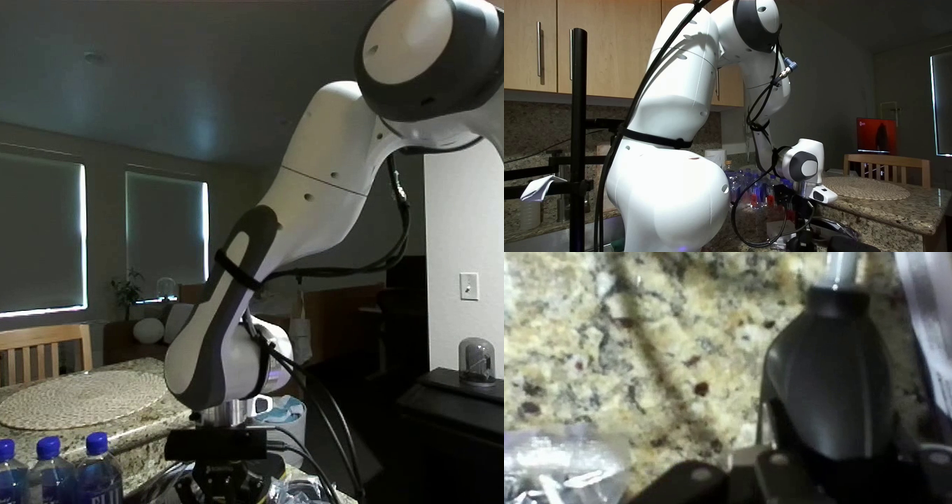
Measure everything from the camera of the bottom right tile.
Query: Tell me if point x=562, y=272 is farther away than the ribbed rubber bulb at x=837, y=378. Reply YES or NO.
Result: YES.
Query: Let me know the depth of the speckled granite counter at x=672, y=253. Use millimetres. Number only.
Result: 181
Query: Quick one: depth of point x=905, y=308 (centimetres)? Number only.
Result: 18.5
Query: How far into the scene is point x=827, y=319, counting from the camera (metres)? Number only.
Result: 0.146
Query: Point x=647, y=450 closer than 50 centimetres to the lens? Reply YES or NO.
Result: YES.
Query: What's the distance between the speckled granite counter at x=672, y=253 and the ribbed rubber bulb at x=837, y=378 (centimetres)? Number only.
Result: 7.5
